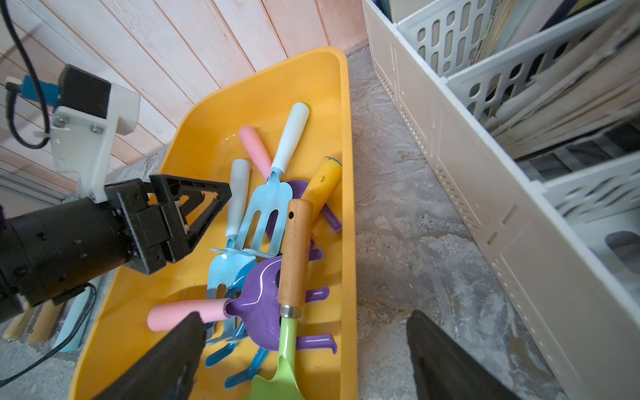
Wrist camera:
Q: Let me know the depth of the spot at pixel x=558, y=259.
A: The camera is 9.6 centimeters from the spot at pixel x=558, y=259.
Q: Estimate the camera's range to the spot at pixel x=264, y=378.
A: 18.9 centimeters or so.
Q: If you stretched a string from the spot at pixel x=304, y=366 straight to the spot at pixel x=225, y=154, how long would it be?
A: About 28.7 centimeters apart.
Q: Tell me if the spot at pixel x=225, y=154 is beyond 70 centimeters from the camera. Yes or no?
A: no
